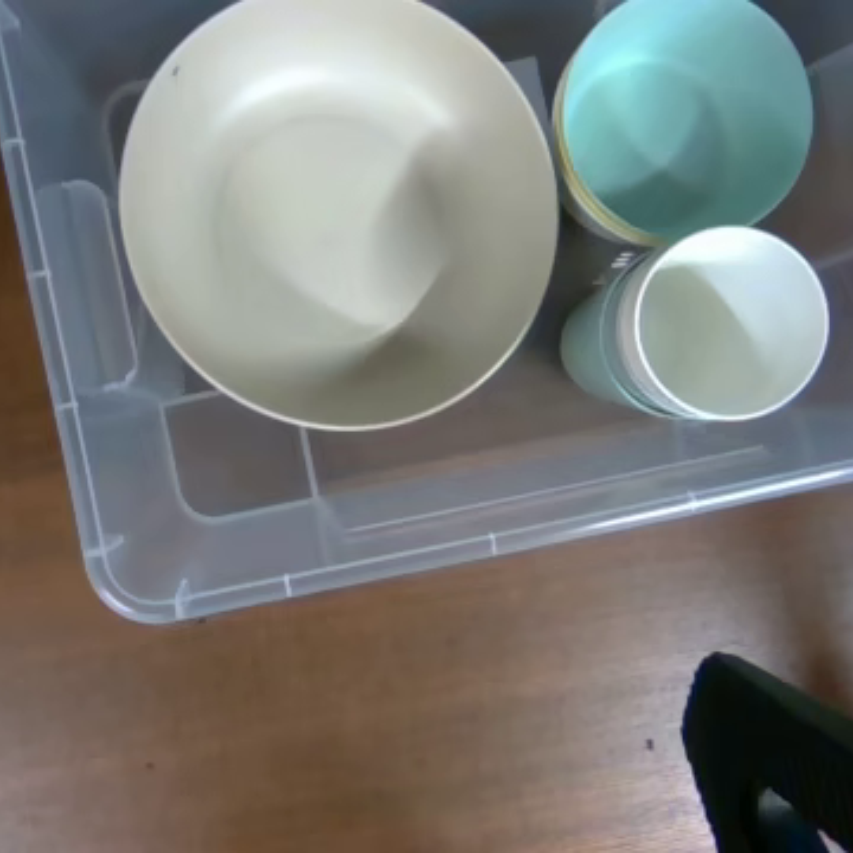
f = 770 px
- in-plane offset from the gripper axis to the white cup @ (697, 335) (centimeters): right: 17.3; down: 4.7
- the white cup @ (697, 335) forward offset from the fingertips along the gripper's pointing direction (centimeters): 27.2
